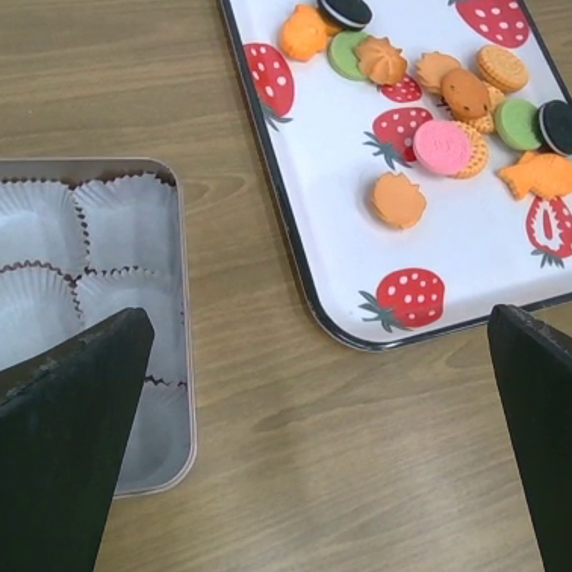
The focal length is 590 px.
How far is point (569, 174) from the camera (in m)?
0.457
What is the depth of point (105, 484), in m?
0.121
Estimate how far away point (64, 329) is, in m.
0.342
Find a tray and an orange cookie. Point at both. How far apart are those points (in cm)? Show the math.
Tray: at (475, 239), depth ≈ 43.7 cm
Orange cookie: at (503, 68), depth ≈ 48.2 cm
Difference across the image ≈ 14.5 cm
Depth difference = 48.2 - 43.7 = 4.5 cm
Straight-line distance = sqrt(difference across the image^2 + depth difference^2) = sqrt(14.5^2 + 4.5^2) = 15.2 cm
